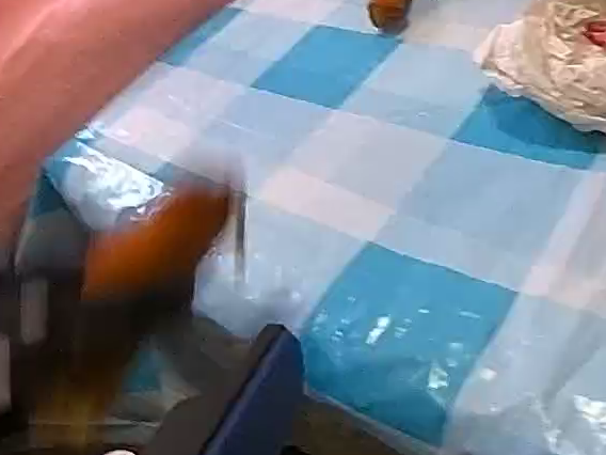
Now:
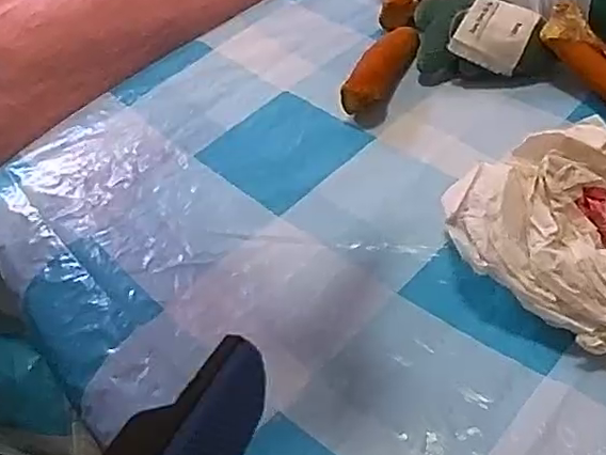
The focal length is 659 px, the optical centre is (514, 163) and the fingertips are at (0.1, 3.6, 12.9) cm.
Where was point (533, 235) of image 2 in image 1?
[553, 62]
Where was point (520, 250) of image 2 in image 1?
[545, 77]
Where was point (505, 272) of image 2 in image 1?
[537, 91]
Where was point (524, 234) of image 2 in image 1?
[546, 64]
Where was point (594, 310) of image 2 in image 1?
out of view
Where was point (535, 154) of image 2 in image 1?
[541, 8]
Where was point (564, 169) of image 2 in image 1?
[567, 11]
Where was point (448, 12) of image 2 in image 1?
out of view
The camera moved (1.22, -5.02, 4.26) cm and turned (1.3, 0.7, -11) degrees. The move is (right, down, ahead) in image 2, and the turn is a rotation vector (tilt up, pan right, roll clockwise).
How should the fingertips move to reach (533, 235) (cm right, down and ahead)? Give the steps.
Match in image 1: (553, 62)
Lens distortion: small
With the camera's turn undone = (553, 62) rotated by (-1.3, -0.7, 11) degrees = (562, 86)
Disparity in y = 86 - 235 = -149 px
Pixels from centre = 86 - 163 = -77 px
Depth = (focal length * move down - pixels from centre * move ahead) / disparity = (659 * (-5.02) - (-77) * 4.26) / (-149) = (-3308.18 - (-328.02)) / (-149) = -2980.16 / (-149) = 20.0 cm
Right of the camera = (x - centre x) * depth / focal length = (533 - 514) * 20.0 / 659 = 0.6 cm
Down from the camera = (y - centre y) * depth / focal length = (235 - 163) * 20.0 / 659 = 2.2 cm
Offset = (right, down, depth) - fingertips = (0.6, 2.2, 20.0) - (0.1, 3.6, 12.9) = (0.5, -1.4, 7.1) cm
Would the fingertips close on that exact spot? no
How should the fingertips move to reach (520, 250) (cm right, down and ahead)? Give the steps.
Match in image 1: (545, 77)
Lens distortion: small
With the camera's turn undone = (545, 77) rotated by (-1.3, -0.7, 11) degrees = (551, 99)
Disparity in y = 99 - 250 = -151 px
Pixels from centre = 99 - 163 = -64 px
Depth = (focal length * move down - pixels from centre * move ahead) / disparity = (659 * (-5.02) - (-64) * 4.26) / (-151) = (-3308.18 - (-272.64)) / (-151) = -3035.54 / (-151) = 20.1 cm
Right of the camera = (x - centre x) * depth / focal length = (520 - 514) * 20.1 / 659 = 0.2 cm
Down from the camera = (y - centre y) * depth / focal length = (250 - 163) * 20.1 / 659 = 2.7 cm
Offset = (right, down, depth) - fingertips = (0.2, 2.7, 20.1) - (0.1, 3.6, 12.9) = (0.1, -0.9, 7.2) cm
Would the fingertips close on that exact spot? no
